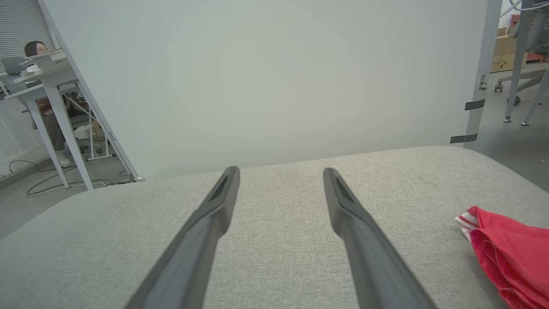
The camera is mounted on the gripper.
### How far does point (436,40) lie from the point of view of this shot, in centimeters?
48.2

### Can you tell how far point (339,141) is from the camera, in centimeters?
65.1

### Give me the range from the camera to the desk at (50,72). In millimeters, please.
761

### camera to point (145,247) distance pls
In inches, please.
12.4

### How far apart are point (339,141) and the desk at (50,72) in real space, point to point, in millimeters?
1097

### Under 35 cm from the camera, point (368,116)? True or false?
false

